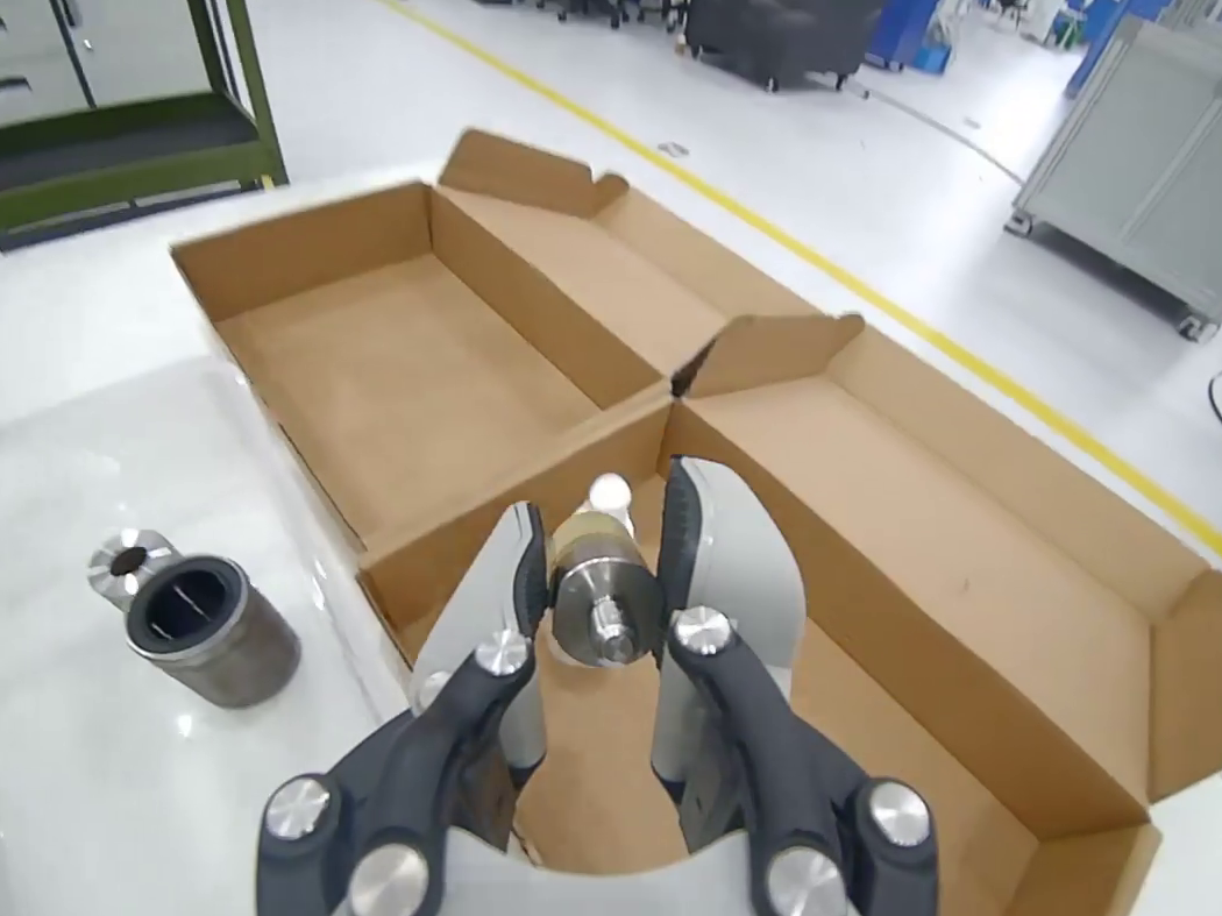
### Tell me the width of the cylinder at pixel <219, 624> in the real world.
~5.3 centimeters

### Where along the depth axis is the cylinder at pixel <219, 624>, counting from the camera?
~23.4 centimeters

